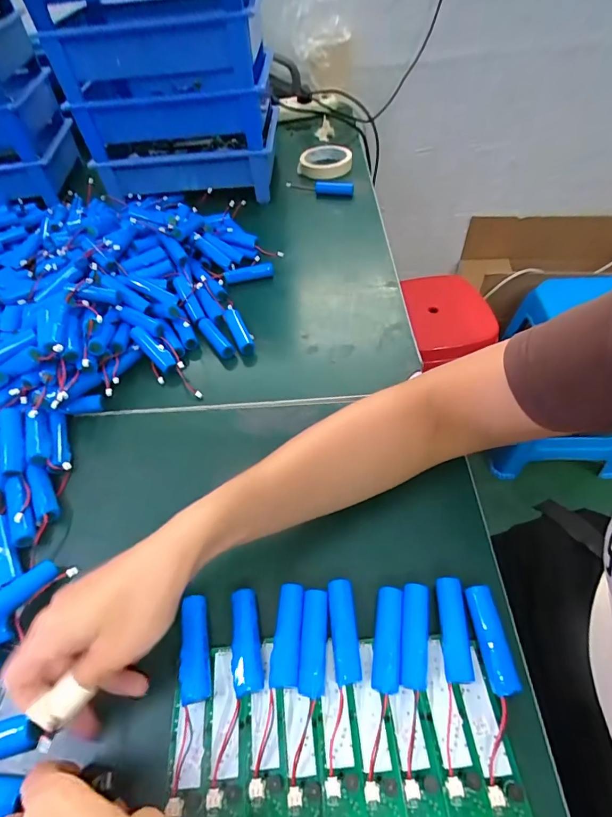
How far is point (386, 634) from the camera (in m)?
0.291
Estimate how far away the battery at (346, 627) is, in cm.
30.5
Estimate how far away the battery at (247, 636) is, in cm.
30.4
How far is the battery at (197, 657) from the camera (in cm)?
30.4
